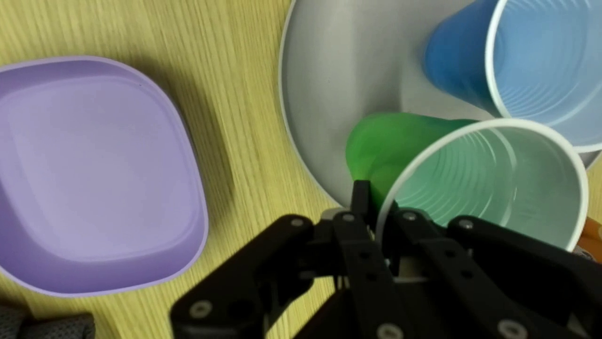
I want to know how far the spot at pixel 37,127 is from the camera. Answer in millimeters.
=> roughly 267 millimeters
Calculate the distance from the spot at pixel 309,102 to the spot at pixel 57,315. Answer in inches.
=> roughly 11.9 inches
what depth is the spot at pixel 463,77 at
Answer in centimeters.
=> roughly 19.1 centimeters
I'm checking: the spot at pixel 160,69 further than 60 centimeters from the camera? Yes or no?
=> no
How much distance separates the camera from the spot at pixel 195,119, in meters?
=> roughly 0.269 meters
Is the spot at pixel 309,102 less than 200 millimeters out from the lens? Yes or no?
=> no
